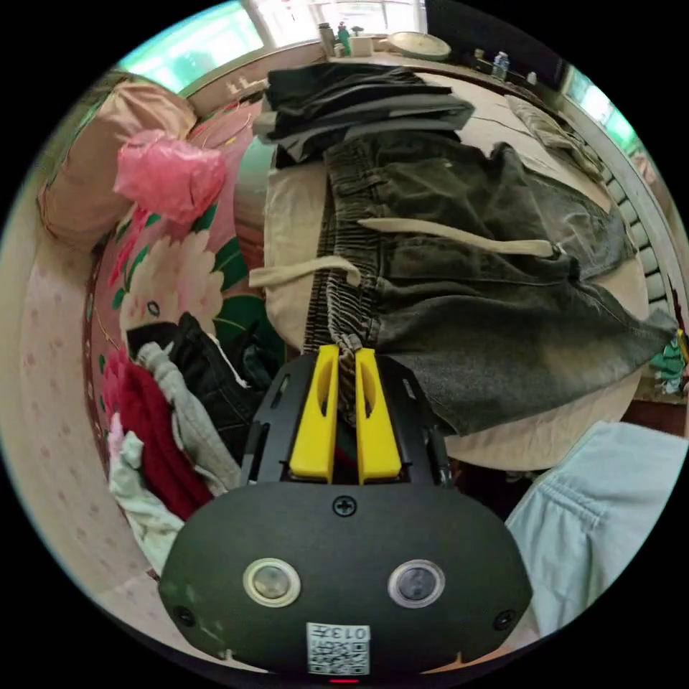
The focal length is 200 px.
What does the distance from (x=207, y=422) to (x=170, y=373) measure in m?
0.09

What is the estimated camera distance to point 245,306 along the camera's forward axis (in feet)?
1.38

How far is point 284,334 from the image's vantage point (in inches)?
11.78

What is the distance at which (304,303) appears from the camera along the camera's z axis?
0.948 ft

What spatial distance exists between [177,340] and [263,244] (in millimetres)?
249

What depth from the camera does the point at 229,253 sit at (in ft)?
1.44

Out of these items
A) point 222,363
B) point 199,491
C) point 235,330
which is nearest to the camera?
point 199,491

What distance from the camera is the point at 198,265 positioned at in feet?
1.52

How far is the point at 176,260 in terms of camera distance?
1.606 feet

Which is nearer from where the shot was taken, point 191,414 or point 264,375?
point 191,414

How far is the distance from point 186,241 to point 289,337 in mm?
598

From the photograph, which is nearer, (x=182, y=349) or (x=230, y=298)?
(x=182, y=349)

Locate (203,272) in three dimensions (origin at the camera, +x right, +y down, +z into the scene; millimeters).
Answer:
(-408, -220, 457)

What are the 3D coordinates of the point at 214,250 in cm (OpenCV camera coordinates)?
(-37.3, -27.8, 45.1)

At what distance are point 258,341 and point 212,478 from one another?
25.9 centimetres

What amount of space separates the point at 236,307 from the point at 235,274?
0.289ft

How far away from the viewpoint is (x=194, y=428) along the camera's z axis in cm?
19.7

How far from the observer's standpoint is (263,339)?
0.39m

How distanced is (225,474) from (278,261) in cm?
32.7

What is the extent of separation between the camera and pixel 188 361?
296 mm

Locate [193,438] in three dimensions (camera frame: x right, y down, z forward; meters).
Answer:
(-0.195, 0.111, 0.195)

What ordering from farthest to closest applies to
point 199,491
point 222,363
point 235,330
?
1. point 235,330
2. point 222,363
3. point 199,491

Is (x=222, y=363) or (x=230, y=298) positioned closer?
(x=222, y=363)
